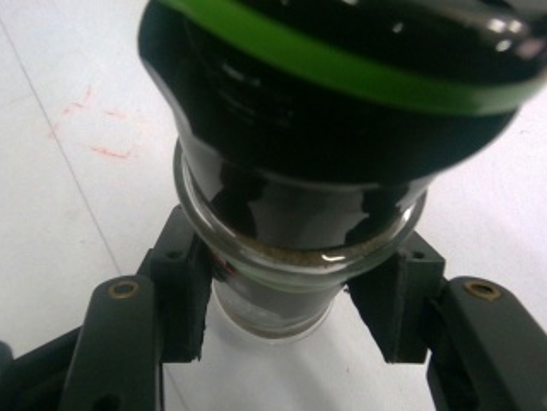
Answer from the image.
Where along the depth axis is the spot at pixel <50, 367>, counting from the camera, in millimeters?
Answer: about 56 mm
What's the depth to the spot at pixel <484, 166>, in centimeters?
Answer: about 17.8 cm
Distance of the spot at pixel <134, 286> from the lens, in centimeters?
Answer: about 6.4 cm
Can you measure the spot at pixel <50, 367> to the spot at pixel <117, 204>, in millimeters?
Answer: about 109 mm
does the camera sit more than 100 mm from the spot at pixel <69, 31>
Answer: yes
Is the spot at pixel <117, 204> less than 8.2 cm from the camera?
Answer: no
